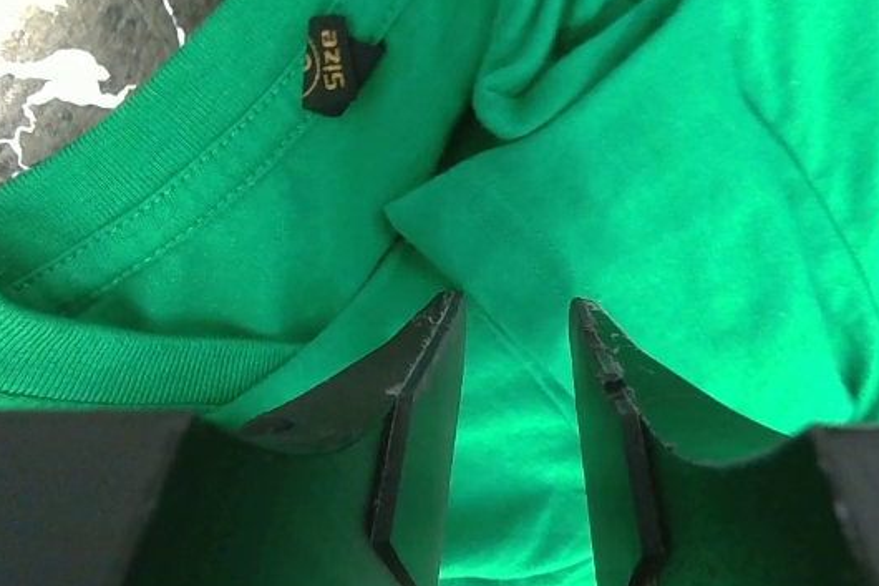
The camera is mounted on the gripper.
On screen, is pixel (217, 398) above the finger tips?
no
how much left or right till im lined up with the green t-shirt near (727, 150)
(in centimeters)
right by 5.3 centimeters
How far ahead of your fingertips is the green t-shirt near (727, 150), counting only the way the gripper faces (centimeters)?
4.1 centimeters
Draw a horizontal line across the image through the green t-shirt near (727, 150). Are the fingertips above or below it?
below
